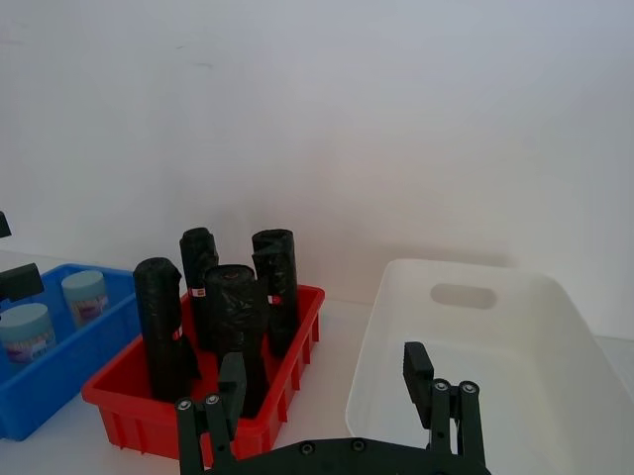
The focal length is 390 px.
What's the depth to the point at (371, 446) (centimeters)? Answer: about 11 centimeters
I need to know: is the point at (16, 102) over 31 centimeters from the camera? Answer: yes
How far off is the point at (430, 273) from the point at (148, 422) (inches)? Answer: about 14 inches
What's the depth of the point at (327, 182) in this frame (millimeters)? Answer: about 560 millimeters
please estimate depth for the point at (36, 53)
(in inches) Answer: about 24 inches
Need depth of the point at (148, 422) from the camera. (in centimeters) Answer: about 33 centimeters
